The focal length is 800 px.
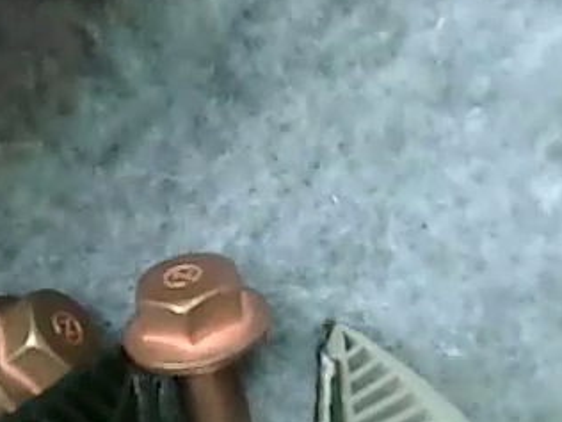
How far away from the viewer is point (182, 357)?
10.1cm

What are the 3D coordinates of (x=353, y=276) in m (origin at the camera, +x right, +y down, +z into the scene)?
(0.011, 0.010, 0.119)

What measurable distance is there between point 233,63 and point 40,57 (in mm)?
26

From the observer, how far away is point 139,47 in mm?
107

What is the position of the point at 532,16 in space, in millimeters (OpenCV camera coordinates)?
(32, -25, 108)

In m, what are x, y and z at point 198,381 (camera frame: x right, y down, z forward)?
(-0.012, 0.024, 0.111)

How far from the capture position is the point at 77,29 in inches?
4.16

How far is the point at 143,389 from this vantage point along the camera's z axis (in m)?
0.12

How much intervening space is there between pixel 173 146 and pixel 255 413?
0.147ft

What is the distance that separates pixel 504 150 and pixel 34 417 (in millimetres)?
72

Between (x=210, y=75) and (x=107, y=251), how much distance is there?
0.099ft

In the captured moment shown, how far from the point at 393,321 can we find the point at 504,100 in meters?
0.04

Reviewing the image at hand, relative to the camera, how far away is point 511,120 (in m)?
0.11

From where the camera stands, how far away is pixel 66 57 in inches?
4.20

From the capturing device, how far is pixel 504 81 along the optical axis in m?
0.11

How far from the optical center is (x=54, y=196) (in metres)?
0.11

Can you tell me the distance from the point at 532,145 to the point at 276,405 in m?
0.05

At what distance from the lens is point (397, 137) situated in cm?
11.2
